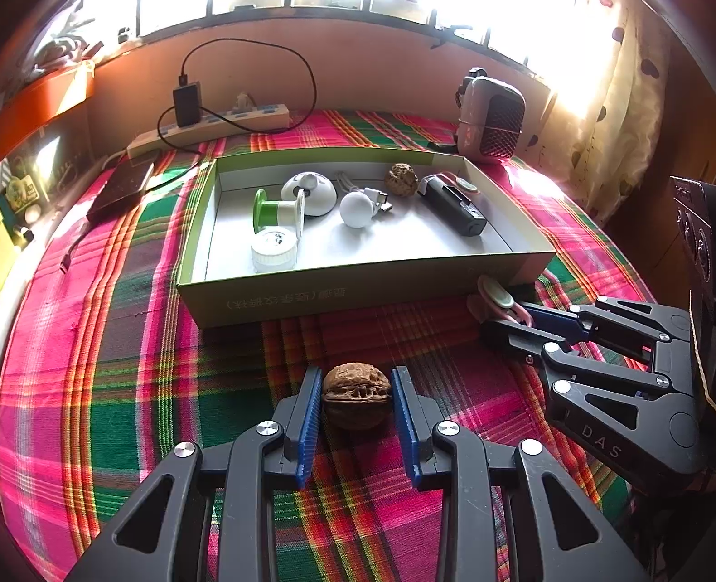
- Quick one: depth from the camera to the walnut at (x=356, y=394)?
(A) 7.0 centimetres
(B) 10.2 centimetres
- B
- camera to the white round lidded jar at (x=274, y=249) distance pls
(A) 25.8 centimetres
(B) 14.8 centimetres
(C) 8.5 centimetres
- B
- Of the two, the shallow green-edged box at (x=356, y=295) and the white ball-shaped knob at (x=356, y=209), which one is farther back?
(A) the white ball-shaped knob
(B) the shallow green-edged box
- A
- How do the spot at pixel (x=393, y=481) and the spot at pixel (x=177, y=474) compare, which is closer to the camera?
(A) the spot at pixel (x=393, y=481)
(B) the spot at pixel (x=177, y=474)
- B
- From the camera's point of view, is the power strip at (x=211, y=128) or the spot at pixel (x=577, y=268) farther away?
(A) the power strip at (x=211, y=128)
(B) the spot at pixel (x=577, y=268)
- A
